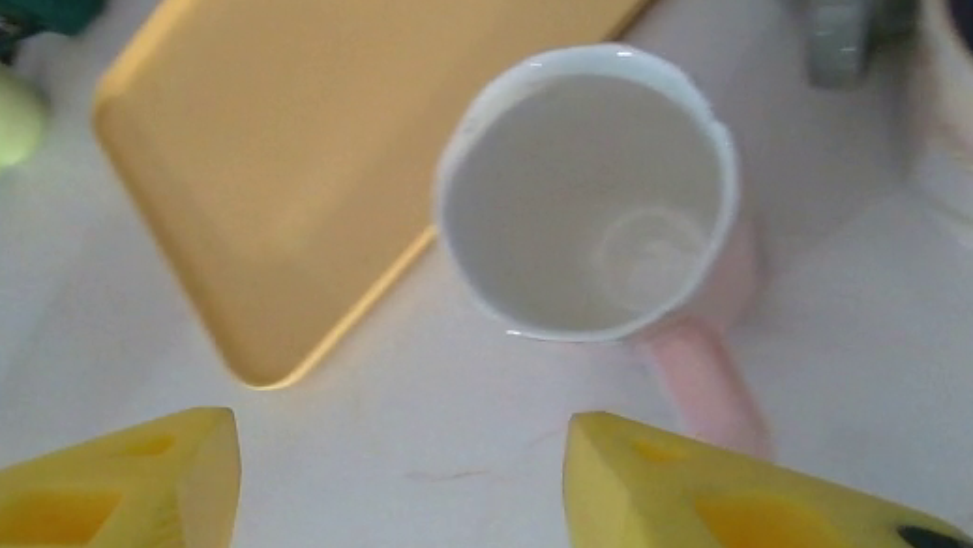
Q1. Where, left or right, would the handle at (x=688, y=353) be in a top-bottom flipped copy of the picture?
A: left
B: right
A1. B

Q2. From the camera's view, which way, left or right, would the handle need to slide to meet the gripper?
A: left
B: right
A2. A

